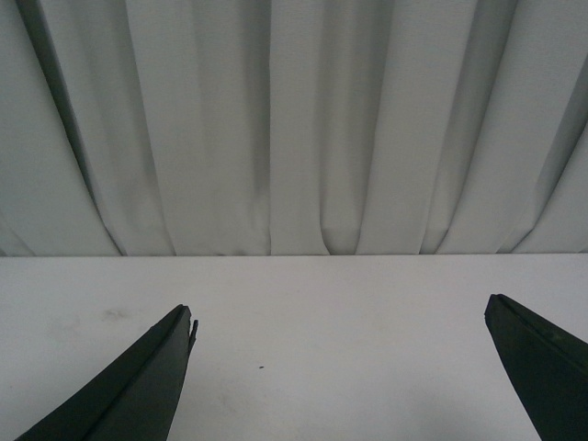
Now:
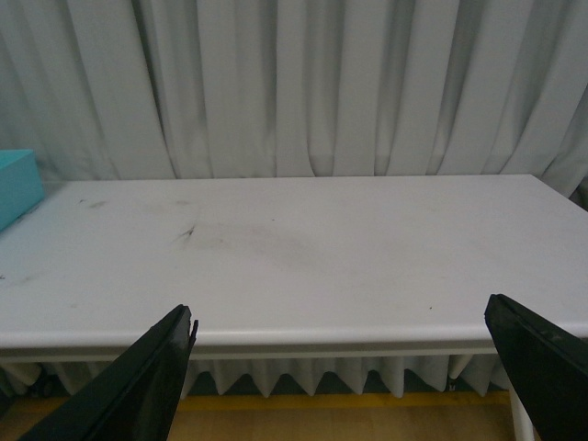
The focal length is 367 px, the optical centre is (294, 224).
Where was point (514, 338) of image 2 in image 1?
on the gripper
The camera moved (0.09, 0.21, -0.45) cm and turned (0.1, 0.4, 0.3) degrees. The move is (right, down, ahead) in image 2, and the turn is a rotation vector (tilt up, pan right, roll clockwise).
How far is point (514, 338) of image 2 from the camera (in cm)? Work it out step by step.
In image 1: it moves with the camera, so can't triangulate
Estimated depth ≈ 8.7 cm
